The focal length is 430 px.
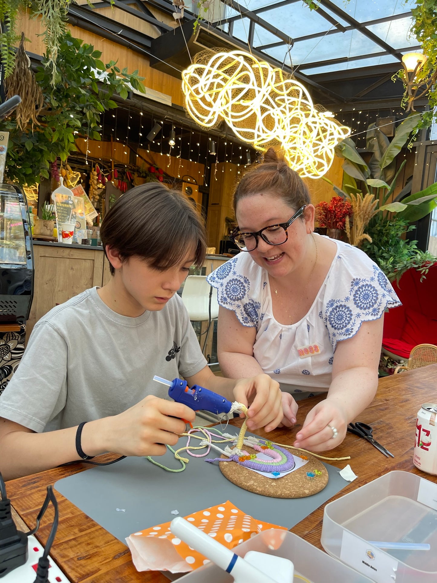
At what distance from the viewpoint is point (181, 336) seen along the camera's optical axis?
1328 mm

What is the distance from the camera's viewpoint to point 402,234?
5930 millimetres

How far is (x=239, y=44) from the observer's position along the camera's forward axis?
545 centimetres

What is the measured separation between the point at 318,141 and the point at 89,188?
13.1 ft

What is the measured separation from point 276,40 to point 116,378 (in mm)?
5851

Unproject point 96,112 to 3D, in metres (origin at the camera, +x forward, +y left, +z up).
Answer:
(2.73, 0.77, 1.13)

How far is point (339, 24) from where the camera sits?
202 inches

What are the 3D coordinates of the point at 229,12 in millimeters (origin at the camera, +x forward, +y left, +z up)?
(4617, -119, 2972)

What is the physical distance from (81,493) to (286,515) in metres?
0.33

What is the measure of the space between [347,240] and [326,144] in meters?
1.06

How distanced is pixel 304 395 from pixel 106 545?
1038 mm

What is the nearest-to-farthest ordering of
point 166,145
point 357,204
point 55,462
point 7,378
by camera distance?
point 55,462, point 7,378, point 357,204, point 166,145

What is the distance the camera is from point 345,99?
274 inches

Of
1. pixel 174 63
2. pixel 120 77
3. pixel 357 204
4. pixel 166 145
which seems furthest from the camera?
pixel 166 145

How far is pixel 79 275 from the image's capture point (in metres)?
3.13

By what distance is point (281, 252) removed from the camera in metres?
1.27

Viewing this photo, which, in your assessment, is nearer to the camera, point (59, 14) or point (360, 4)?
point (59, 14)

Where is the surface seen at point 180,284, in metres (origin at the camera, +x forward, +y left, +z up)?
(1.06, 0.09, 0.02)

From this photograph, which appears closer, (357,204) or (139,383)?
(139,383)

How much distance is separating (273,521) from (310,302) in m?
0.79

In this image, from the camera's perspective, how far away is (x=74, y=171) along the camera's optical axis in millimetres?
6762

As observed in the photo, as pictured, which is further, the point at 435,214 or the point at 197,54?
the point at 435,214

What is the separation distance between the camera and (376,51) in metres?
5.82
